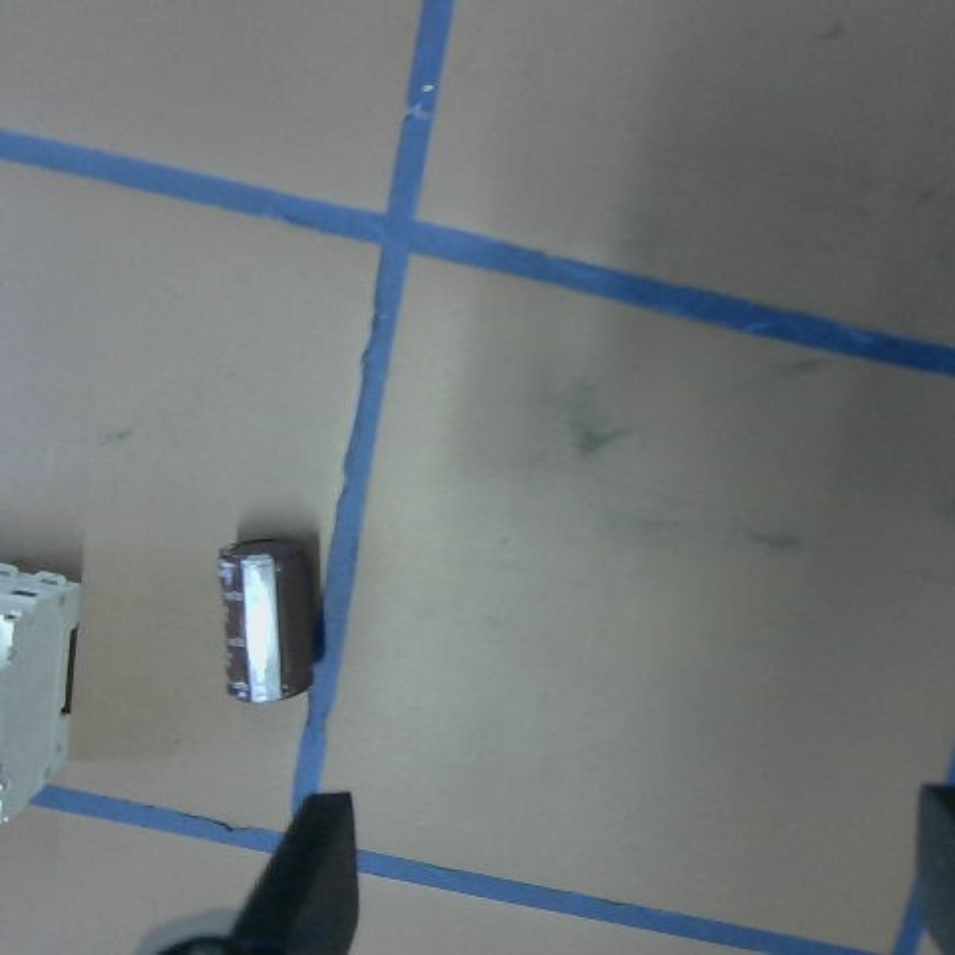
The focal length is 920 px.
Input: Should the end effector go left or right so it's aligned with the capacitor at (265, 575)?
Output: left
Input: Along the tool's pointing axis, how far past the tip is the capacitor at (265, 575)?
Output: approx. 6.4 inches
